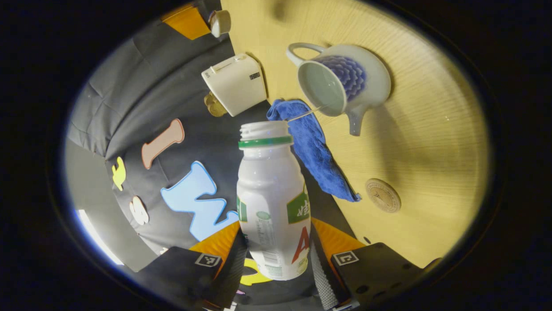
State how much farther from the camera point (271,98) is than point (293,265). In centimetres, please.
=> 41.3
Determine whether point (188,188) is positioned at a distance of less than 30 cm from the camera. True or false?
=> False.
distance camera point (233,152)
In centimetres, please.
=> 54.1
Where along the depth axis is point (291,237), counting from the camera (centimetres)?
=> 8.9
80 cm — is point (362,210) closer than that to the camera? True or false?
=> True.
